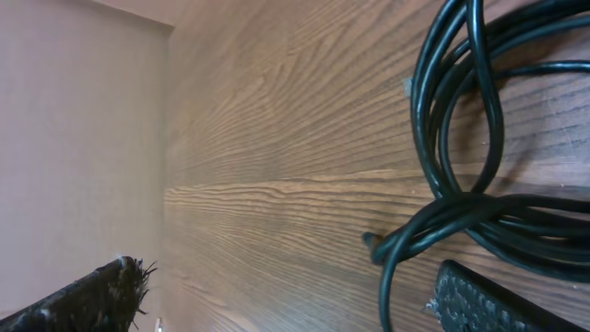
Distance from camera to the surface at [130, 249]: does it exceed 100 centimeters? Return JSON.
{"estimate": false}
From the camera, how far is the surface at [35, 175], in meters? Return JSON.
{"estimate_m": 0.601}
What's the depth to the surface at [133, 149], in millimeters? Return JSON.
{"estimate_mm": 711}
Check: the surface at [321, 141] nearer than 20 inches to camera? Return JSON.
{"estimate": true}
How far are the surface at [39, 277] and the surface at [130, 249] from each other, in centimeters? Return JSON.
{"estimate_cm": 16.6}
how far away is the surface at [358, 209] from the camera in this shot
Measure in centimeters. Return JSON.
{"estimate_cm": 22.6}
